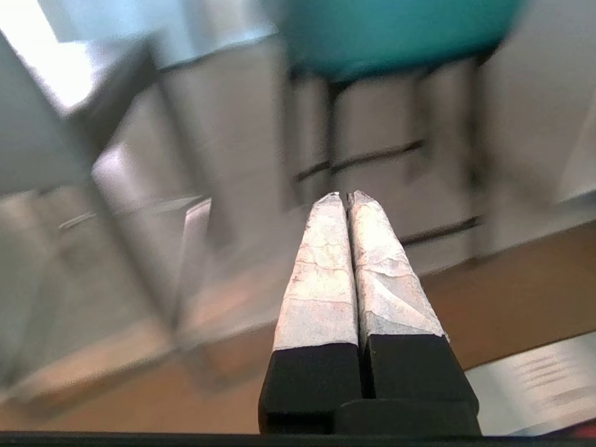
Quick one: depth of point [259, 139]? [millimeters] 1582 mm
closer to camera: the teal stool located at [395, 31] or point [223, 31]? the teal stool located at [395, 31]
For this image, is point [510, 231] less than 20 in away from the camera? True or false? false
